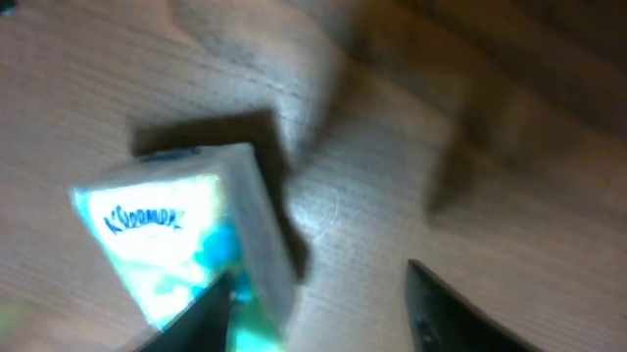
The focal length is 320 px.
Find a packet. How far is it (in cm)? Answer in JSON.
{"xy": [172, 209], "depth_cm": 8.5}
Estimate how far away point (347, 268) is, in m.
0.12
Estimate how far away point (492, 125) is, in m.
0.09
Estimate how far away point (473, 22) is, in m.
0.08
